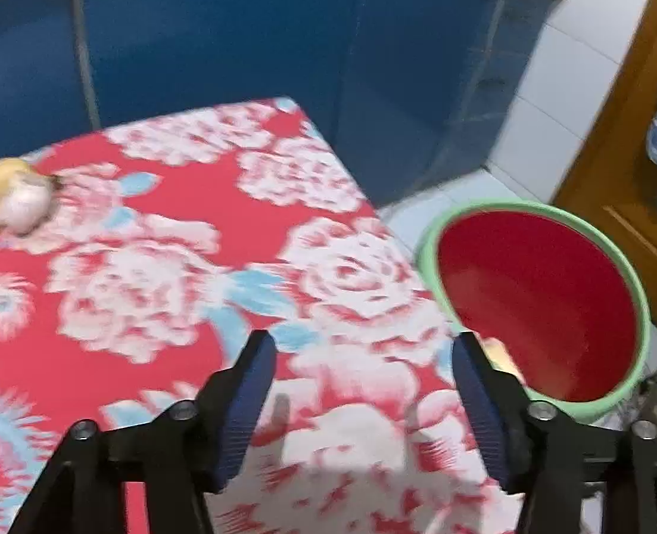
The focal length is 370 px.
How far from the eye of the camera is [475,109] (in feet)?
3.24

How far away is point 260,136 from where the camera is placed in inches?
13.58

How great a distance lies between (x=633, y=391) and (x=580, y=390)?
30.38 inches

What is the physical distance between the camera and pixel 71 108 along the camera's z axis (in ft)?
1.32

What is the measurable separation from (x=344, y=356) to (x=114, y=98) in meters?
0.50

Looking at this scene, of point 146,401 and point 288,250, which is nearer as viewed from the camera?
point 146,401

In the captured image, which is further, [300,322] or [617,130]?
[617,130]

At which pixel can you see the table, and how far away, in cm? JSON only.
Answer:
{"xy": [149, 288], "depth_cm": 22.2}

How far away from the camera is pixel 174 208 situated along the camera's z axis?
0.884ft

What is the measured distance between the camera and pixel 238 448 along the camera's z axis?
0.264 ft

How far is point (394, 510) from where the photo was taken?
15.5 cm

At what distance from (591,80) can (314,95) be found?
88.9cm

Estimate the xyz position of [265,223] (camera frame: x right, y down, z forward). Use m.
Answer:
(-0.047, -0.032, 0.270)

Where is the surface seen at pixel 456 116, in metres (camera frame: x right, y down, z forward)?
(0.366, -0.436, 0.958)

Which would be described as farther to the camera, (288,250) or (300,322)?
(288,250)

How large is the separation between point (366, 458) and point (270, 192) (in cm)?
21.1

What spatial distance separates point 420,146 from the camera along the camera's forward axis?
0.97 m

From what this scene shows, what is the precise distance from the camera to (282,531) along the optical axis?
14.4cm
